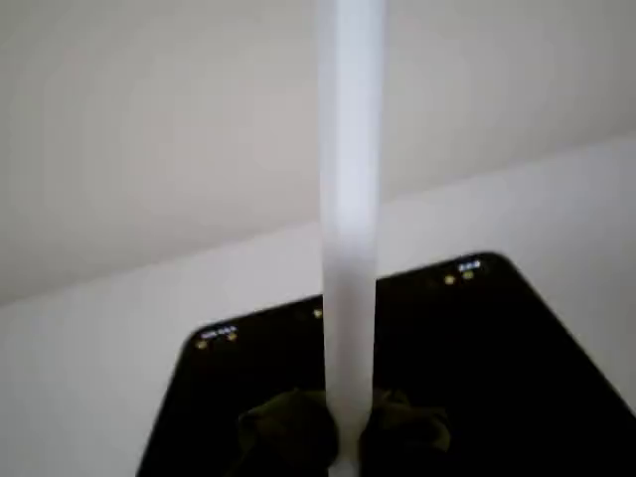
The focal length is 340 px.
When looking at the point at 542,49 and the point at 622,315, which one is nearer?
the point at 622,315

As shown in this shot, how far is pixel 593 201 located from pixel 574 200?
12 millimetres

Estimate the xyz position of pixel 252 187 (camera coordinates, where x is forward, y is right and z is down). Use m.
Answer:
(0.352, -0.038, -0.076)

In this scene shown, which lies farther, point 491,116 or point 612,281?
point 491,116

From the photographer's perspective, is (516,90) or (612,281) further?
(516,90)

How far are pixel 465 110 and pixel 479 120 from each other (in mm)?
16

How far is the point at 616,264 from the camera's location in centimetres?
19.9

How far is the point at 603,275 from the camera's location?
19.8 centimetres

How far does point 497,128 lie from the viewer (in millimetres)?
321

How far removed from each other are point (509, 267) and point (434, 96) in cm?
17.5

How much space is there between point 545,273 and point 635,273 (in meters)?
0.044

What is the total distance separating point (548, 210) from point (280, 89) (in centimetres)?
23.6

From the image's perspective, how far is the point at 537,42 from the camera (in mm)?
288

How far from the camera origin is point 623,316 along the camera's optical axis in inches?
6.85

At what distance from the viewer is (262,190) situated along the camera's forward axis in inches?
13.92

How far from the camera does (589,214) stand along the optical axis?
0.243m

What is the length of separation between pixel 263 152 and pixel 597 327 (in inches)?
10.94

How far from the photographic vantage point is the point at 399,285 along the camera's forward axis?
0.254 metres

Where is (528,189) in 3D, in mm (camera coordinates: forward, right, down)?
(295, 203, -61)

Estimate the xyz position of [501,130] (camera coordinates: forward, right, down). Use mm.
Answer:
(322, 196, -121)

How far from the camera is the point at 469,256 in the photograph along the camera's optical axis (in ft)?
0.817
